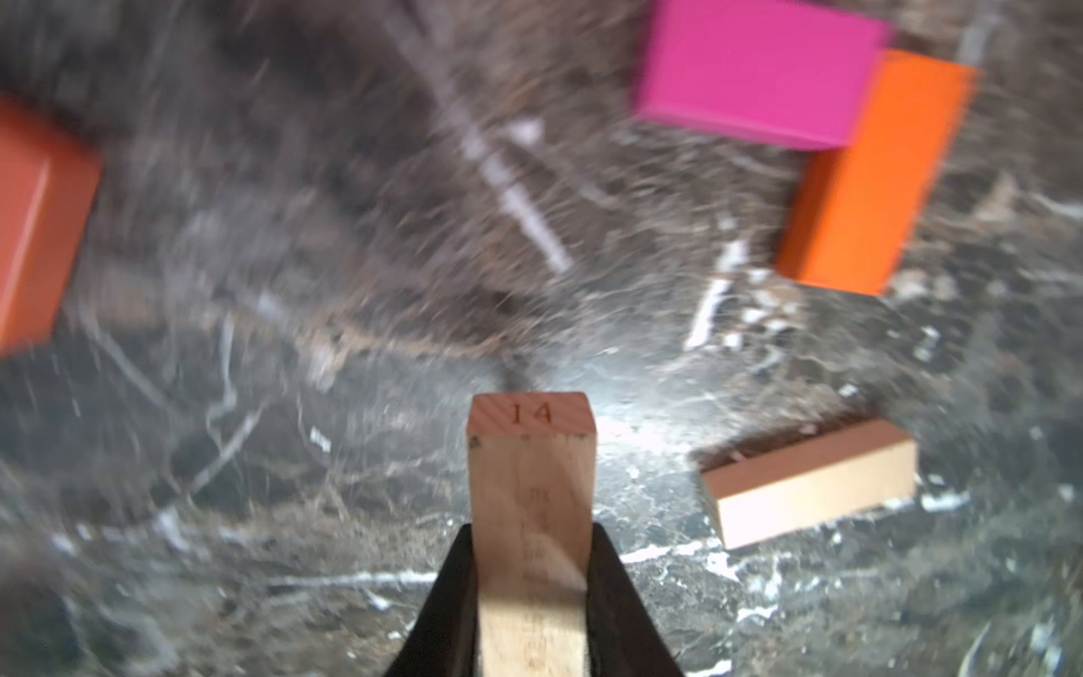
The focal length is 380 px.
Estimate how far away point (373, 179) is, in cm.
11.7
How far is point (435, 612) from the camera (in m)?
0.067
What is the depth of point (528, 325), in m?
0.134
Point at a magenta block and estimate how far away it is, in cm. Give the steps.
Pixel: (761, 71)
Endpoints: (648, 46), (866, 89)
Span in pixels = sqrt((866 - 648)^2 + (89 - 46)^2) = 222 px
Physical span: about 6.2 cm
Depth = focal length * physical span / span in pixels = 380 * 6.2 / 222 = 10.6 cm
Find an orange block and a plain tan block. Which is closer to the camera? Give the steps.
Orange block: pixel (866, 187), depth: about 11.0 cm
Plain tan block: pixel (773, 495), depth: about 14.3 cm
Compare the depths: 11.0 < 14.3
Answer: orange block
